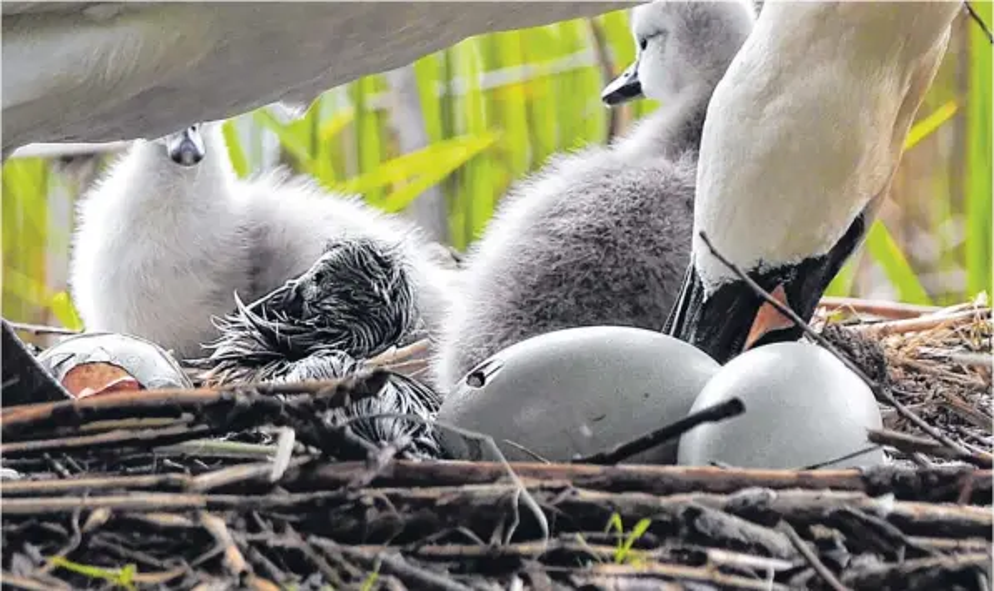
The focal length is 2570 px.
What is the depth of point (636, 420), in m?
0.924
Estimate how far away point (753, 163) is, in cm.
102.1
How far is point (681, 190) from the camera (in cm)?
117.2
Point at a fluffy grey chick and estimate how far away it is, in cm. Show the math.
Pixel: (217, 240)
Edges: (74, 247), (420, 240)
Apparent size = sqrt((420 - 74)^2 + (247 - 240)^2) = 346 px
Physical size: about 17.6 cm
Depth = focal length * physical size / apparent size = 2570 * 17.6 / 346 = 130.7 cm
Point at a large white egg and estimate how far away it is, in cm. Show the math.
Pixel: (578, 393)
Edges: (438, 417), (718, 367)
Apparent size = sqrt((718 - 438)^2 + (417 - 367)^2) = 284 px
Physical size: about 10.3 cm
Depth = focal length * physical size / apparent size = 2570 * 10.3 / 284 = 93.2 cm
